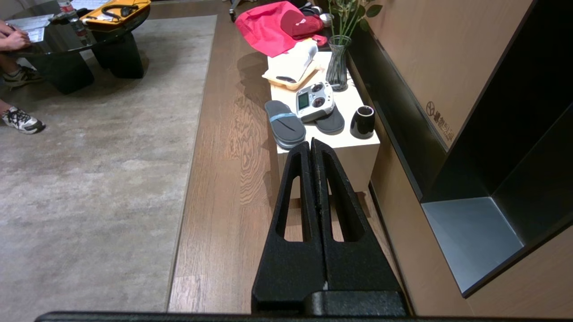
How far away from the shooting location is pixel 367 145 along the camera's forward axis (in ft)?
3.533

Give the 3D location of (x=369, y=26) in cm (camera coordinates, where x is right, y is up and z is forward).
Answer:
(37.7, 57.3, 126.0)

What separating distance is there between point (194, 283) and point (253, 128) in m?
0.937

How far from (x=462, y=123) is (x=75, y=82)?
94.03 inches

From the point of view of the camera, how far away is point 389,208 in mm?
1196

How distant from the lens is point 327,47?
4.997 feet

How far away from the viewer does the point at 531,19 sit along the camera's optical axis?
0.554 m

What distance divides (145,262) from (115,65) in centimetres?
157.5

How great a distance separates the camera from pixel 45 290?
3.699 feet

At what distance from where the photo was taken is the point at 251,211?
1346 mm

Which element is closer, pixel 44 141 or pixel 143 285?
pixel 143 285

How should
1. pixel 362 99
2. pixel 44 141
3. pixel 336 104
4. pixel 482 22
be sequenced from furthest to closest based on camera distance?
pixel 44 141, pixel 362 99, pixel 336 104, pixel 482 22

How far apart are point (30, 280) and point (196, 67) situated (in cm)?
166.7

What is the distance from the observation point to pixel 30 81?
2155mm

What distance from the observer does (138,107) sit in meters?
1.931

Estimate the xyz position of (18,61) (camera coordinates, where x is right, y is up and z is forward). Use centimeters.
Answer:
(-202.4, 71.5, 219.1)

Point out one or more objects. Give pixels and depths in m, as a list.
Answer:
- wall panel (441, 123): 0.834 m

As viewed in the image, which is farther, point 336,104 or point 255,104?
point 255,104
